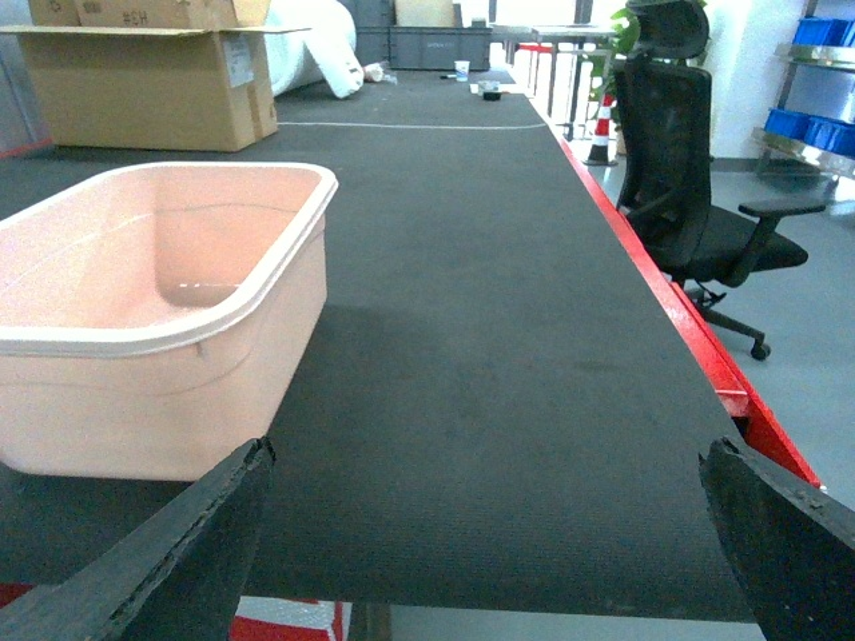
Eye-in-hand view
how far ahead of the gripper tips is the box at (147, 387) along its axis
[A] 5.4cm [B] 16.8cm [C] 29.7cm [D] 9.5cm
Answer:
[B]
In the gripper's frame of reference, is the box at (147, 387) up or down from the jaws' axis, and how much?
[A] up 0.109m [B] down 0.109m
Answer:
[B]
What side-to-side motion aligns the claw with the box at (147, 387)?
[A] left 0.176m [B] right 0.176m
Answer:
[A]
